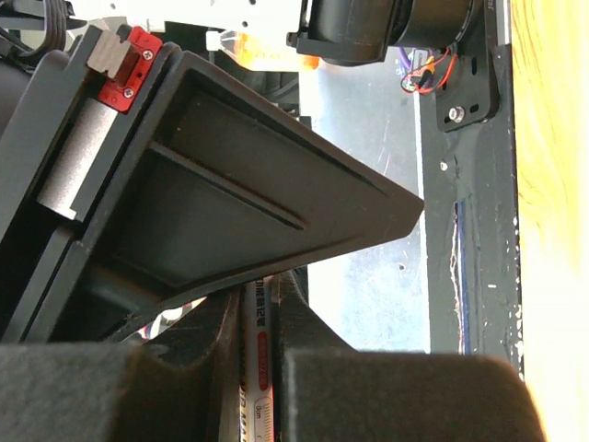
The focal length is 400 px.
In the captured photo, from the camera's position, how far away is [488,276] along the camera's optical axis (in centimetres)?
33.6

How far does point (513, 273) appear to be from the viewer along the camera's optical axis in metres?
0.310

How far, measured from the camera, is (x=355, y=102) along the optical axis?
0.584m

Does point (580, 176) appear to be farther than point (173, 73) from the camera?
Yes

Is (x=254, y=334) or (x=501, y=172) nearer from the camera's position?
(x=254, y=334)

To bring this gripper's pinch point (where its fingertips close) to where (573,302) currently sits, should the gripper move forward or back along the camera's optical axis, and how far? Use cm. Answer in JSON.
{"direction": "forward", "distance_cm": 11.4}

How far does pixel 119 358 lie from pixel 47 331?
75 mm

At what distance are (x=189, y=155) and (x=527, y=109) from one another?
0.916 feet

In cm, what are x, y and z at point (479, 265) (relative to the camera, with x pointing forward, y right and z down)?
(34.9, 16.0, 3.9)

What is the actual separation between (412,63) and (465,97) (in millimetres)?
100

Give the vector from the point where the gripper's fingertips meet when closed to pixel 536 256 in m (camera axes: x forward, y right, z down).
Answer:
(0.141, 0.185, 0.007)

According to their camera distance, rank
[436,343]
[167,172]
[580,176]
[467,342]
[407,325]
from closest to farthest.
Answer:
[167,172] → [580,176] → [467,342] → [436,343] → [407,325]

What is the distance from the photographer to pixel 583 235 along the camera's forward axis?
254 millimetres

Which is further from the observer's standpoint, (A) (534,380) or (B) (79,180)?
(A) (534,380)

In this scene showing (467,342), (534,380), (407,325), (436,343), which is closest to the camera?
(534,380)

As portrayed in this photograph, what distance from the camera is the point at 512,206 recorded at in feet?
1.012

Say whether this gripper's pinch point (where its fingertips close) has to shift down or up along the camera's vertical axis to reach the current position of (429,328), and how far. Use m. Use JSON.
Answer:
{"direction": "down", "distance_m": 0.094}

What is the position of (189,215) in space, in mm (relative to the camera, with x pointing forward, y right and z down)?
(106, -29, -1)

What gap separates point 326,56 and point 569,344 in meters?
0.266

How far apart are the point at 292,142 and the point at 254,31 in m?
0.236

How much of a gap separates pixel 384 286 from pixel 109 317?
449mm

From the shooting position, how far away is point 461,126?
350 millimetres

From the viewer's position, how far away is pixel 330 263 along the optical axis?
2.338 feet

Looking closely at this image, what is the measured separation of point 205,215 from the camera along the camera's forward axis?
0.107 meters

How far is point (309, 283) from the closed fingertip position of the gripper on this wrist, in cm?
71.1

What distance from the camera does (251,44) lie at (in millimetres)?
657

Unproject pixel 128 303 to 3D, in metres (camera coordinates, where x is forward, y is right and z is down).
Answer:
(0.099, -0.042, 0.021)
